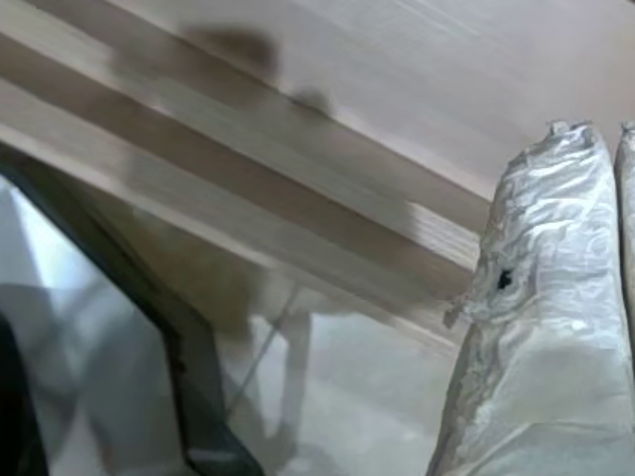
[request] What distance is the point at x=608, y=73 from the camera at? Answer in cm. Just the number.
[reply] 59.3
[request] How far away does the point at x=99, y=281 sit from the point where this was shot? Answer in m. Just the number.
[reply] 0.664
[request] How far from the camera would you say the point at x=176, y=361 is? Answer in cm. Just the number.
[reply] 71.6
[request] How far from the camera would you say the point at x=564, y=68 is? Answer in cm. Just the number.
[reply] 59.3
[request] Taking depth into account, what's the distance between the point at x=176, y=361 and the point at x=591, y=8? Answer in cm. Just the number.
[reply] 36.8
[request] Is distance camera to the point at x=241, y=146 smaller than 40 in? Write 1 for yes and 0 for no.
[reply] 1
